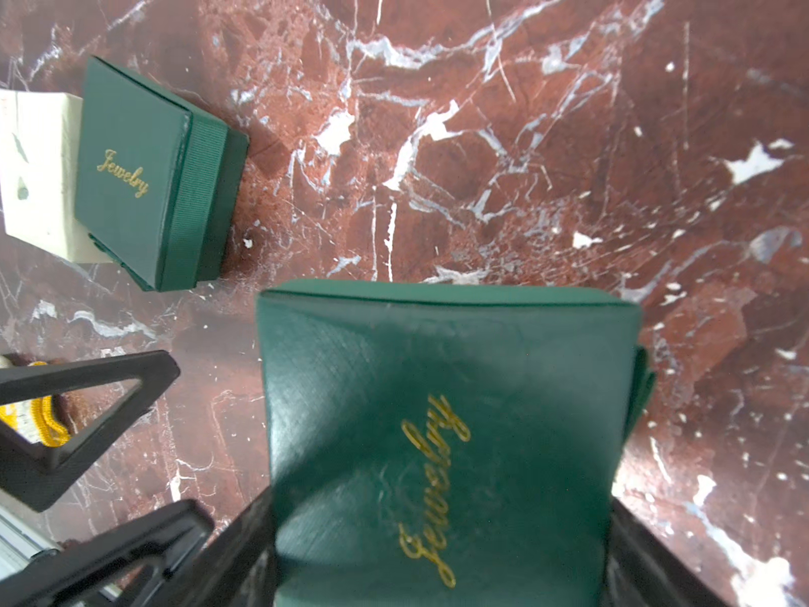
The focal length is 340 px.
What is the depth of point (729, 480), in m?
0.115
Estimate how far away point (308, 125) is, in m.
0.167
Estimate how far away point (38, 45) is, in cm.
25.9
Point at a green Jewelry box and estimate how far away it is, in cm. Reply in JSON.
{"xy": [162, 155], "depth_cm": 15.9}
